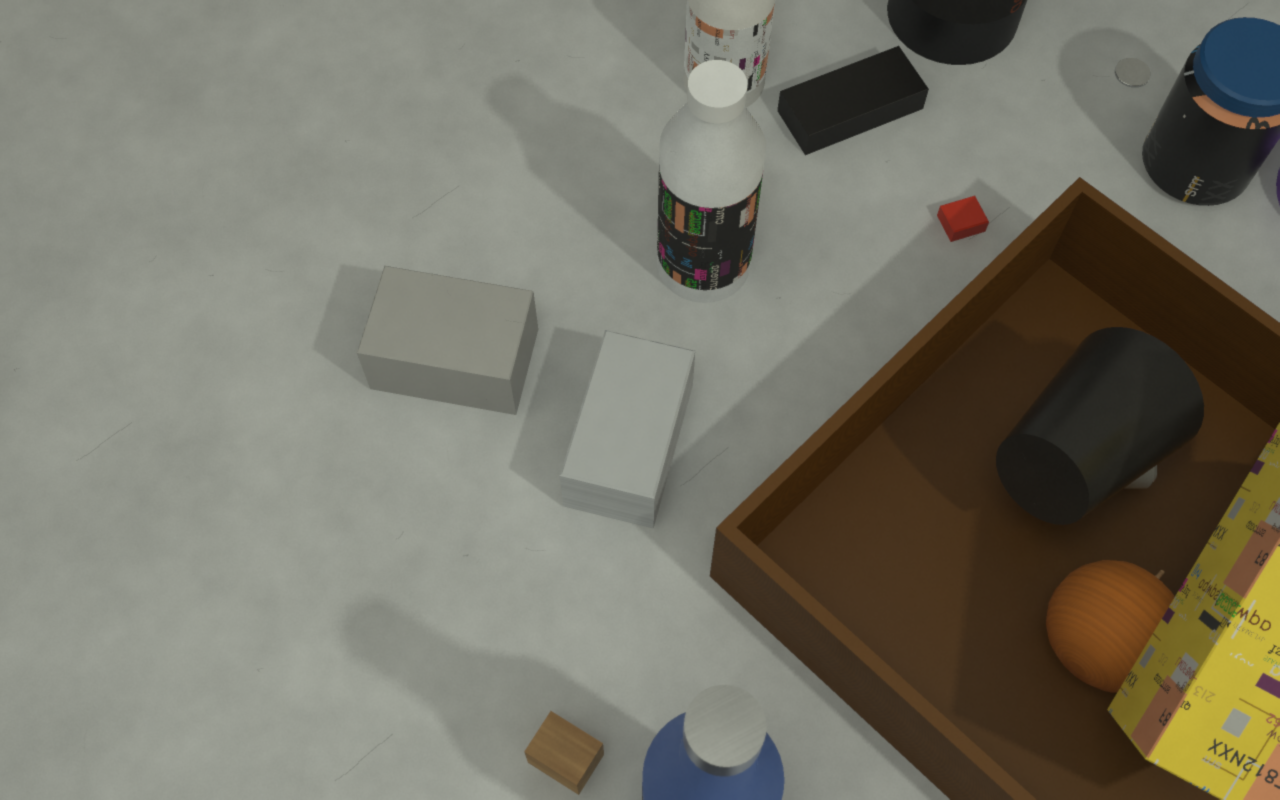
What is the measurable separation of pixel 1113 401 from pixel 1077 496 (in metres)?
0.052

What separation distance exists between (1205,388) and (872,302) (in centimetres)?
19.9

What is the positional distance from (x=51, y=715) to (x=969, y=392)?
1.758 feet

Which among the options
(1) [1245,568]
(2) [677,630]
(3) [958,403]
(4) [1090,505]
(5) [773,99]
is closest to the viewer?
(1) [1245,568]

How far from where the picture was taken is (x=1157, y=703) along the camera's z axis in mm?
649

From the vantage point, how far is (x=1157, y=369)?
73.4 centimetres

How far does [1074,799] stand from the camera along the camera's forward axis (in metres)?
0.734

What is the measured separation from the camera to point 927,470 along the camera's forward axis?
0.815 m

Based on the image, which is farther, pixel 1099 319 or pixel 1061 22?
pixel 1061 22

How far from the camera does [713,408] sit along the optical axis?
0.835m

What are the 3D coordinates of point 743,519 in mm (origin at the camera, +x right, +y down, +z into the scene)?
(52, 60, 724)

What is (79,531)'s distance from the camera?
2.629 ft

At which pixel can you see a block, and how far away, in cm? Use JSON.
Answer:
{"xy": [852, 100], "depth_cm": 90.6}

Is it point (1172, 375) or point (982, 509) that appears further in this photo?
point (982, 509)

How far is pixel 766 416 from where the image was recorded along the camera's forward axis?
0.833 meters

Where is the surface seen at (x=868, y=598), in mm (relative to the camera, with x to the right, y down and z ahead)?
(124, 108, 781)

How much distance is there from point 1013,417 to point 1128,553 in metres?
0.099

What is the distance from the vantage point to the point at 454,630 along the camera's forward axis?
0.776 metres
